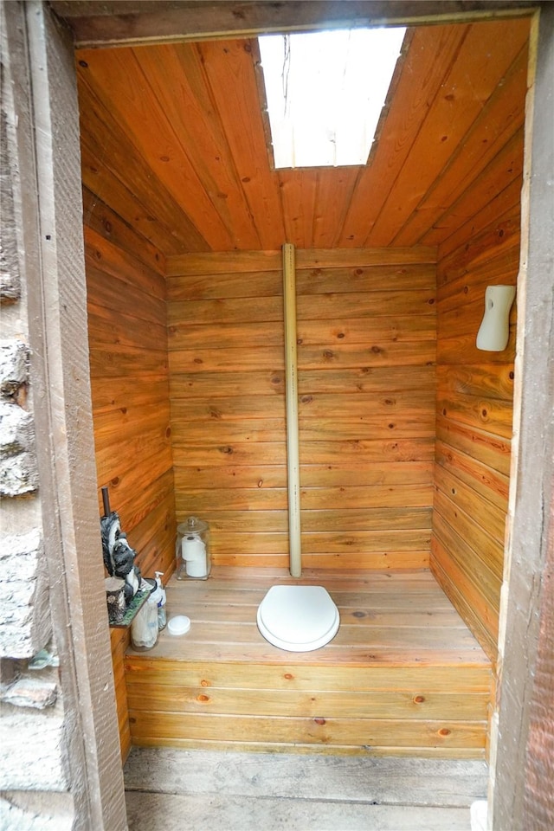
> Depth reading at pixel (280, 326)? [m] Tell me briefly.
I'd estimate 1.84 meters.
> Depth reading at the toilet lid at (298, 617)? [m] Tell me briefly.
I'd estimate 1.52 meters.
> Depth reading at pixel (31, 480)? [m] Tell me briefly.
I'd estimate 0.65 meters.
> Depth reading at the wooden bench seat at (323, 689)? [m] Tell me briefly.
I'd estimate 1.38 meters.
